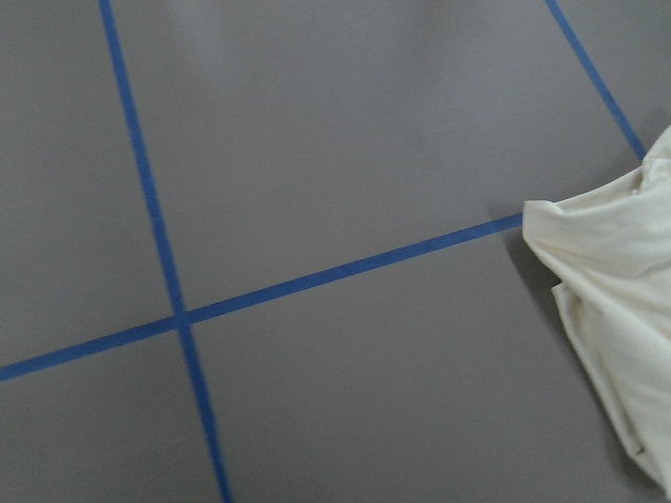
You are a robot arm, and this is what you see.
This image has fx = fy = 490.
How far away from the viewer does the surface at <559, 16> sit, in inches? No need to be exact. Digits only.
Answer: 18
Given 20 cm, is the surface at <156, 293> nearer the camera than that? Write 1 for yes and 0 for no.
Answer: 0
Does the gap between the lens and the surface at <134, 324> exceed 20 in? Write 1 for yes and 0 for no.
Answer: 0
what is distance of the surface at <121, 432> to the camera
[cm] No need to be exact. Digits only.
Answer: 36
